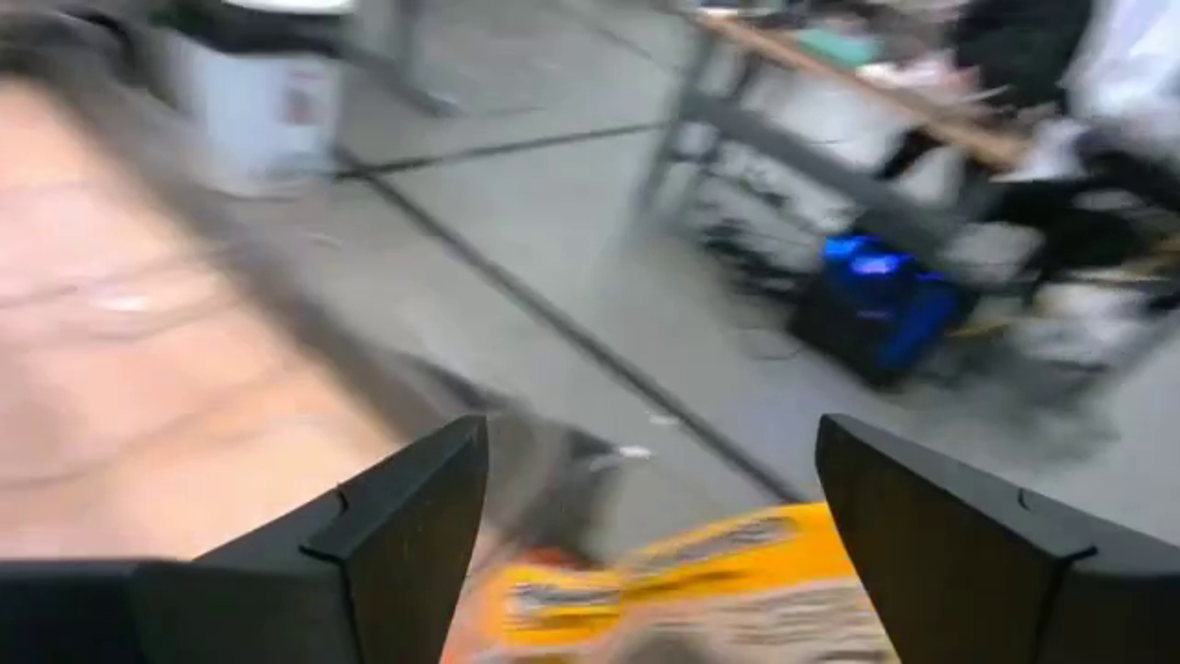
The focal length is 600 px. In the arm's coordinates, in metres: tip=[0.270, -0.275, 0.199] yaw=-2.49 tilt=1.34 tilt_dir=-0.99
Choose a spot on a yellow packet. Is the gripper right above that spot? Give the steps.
Yellow packet: at (740, 565)
Where the gripper would land: below the image
Gap right in the image: about 0.039 m
Gap up in the image: about 0.009 m
Image right, in the arm's axes = (cos(yaw), sin(yaw)) = (cos(-2.49), sin(-2.49)) = (-0.795, -0.606)
Image up, in the arm's axes = (-sin(yaw), cos(yaw)) = (0.606, -0.795)
Move = gap right * image right + gap up * image up = 0.039 * (-0.795, -0.606) + 0.009 * (0.606, -0.795) = (-0.026, -0.031) m
New position = tip + move = (0.270, -0.275) + (-0.026, -0.031) = (0.244, -0.306) m
Length of the move = sqrt((-0.026)^2 + (-0.031)^2) = 0.040 m
Lined up (within 0.02 m)? 0.040 >= 0.02, so no
